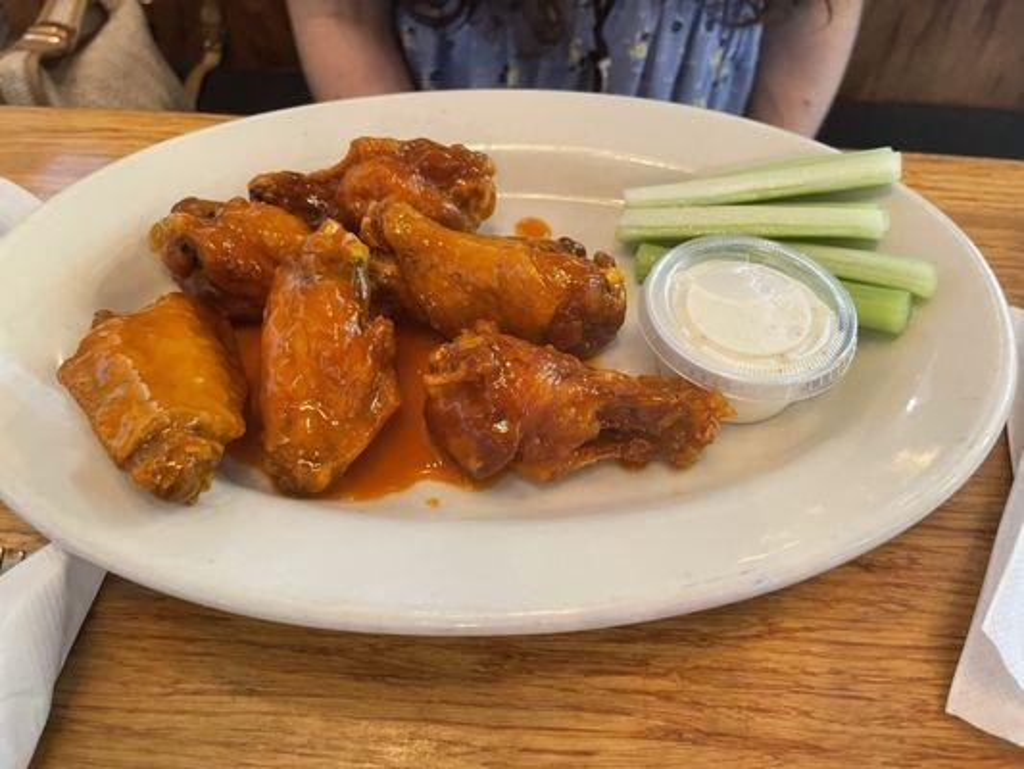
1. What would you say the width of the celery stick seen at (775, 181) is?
1.2 cm
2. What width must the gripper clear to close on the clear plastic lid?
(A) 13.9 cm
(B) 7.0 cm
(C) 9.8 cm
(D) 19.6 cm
(B)
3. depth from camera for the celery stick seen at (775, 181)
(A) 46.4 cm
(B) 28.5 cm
(A)
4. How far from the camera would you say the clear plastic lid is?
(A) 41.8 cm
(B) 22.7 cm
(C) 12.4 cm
(A)
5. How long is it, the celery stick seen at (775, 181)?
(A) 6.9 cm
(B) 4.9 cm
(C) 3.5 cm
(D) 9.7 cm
(D)
